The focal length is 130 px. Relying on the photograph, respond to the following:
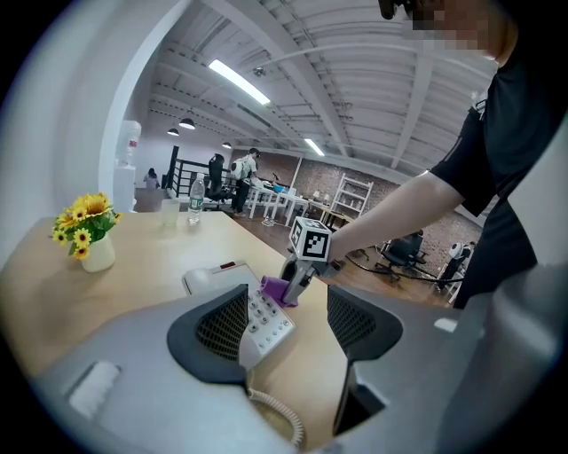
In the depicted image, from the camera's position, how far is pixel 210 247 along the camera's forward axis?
1.478ft

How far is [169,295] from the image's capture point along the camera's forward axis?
0.225 m

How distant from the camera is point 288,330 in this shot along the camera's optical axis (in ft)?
0.783

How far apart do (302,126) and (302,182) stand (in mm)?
2106

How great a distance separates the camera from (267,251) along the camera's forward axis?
0.565 m

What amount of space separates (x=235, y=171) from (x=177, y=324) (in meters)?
3.055

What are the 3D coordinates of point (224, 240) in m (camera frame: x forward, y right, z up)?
(0.528, -0.254, -0.067)

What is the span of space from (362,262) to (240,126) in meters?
5.718

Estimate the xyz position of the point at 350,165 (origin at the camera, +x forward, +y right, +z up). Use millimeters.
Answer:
(4315, 2331, 2142)

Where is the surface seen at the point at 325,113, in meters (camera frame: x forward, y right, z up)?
(2.162, 0.800, 2.241)

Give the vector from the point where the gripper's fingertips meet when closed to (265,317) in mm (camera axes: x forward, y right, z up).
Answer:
(133, -48, -137)

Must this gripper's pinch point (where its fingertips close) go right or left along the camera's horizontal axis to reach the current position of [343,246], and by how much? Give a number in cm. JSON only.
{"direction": "right", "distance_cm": 12.6}

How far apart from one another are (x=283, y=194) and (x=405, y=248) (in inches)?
124.74

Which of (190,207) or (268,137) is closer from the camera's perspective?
(190,207)

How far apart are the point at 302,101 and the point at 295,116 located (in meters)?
0.773

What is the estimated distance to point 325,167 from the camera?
4740mm

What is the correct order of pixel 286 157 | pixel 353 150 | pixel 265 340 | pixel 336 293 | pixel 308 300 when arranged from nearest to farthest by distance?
pixel 336 293
pixel 265 340
pixel 308 300
pixel 353 150
pixel 286 157

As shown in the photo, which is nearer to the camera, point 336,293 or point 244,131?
point 336,293

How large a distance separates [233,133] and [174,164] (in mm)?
3107

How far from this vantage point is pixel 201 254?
0.397 m

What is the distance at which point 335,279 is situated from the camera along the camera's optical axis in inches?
77.87

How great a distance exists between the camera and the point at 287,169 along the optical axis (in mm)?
5312

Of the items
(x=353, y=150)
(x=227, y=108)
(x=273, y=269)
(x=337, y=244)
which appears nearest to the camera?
(x=337, y=244)

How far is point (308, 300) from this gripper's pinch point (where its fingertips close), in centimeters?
31.7

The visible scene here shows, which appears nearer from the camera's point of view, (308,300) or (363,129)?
(308,300)

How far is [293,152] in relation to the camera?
511.1 centimetres

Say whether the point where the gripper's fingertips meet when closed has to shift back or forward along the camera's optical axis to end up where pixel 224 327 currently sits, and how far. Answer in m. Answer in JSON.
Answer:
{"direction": "back", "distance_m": 0.052}
